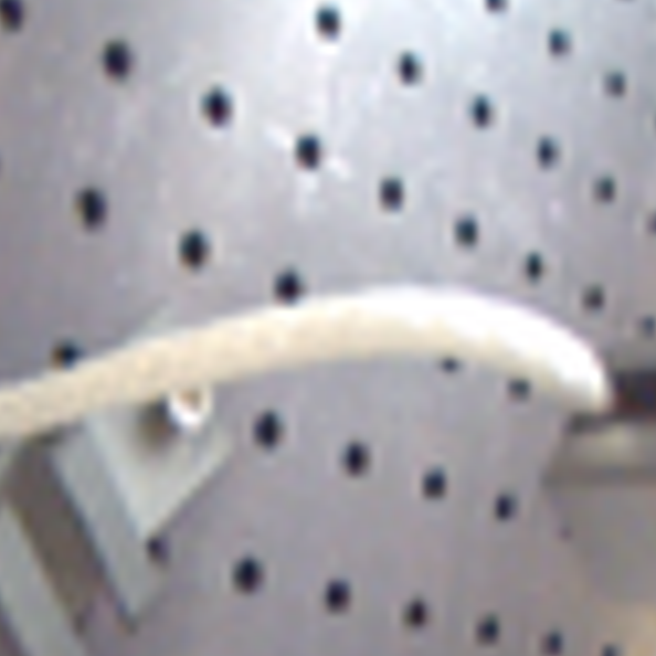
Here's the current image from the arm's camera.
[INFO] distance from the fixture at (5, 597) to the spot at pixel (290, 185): 104 millimetres
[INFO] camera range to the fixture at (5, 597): 185 millimetres
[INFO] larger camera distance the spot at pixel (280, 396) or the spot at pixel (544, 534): The spot at pixel (544, 534)
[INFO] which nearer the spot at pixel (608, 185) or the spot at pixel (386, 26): The spot at pixel (386, 26)
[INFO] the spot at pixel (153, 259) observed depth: 235 millimetres
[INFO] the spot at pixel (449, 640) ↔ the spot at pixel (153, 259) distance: 108 millimetres
